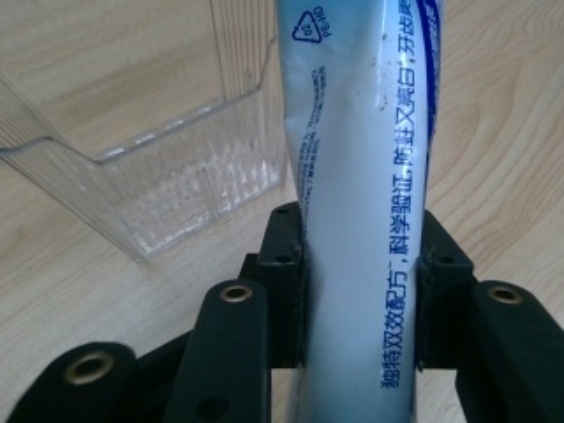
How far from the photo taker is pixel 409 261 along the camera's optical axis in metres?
0.076

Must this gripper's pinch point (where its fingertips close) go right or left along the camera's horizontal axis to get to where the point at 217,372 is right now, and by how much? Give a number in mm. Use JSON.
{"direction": "left", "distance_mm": 27}

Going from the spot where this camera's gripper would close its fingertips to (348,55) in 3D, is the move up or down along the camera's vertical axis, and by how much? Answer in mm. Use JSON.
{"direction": "up", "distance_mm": 38}

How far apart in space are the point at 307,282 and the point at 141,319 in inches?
5.53

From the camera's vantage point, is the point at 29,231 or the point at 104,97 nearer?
the point at 29,231

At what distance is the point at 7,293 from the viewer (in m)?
0.201

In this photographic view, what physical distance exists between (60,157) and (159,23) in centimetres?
20.4

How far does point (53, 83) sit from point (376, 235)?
266 mm

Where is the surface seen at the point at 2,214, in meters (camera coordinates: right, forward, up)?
(-0.153, 0.221, -0.001)

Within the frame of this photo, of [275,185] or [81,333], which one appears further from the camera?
[275,185]

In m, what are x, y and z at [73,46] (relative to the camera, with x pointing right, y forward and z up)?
(-0.145, 0.277, 0.115)

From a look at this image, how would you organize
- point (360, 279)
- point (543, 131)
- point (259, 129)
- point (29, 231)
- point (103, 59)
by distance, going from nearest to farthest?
point (360, 279), point (259, 129), point (29, 231), point (543, 131), point (103, 59)

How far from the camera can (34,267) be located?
207 mm

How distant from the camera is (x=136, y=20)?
0.286 m

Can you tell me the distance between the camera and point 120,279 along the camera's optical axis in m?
0.204

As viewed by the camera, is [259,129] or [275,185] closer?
[259,129]

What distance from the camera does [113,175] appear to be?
0.140 metres

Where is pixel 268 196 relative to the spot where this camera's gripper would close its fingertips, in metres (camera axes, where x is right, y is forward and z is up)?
(-0.025, 0.114, 0.016)

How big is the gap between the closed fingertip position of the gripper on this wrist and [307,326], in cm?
3.7

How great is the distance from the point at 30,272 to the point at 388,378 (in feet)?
0.654

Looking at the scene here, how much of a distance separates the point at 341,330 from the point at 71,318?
0.550 ft

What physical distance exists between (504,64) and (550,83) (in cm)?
3.6

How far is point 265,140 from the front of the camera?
180mm

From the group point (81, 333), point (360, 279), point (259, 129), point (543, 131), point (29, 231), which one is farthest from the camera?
point (543, 131)

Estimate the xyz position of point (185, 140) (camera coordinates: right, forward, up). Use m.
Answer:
(-0.036, 0.147, 0.027)

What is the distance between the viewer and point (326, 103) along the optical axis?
0.250ft

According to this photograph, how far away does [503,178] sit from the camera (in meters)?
0.230
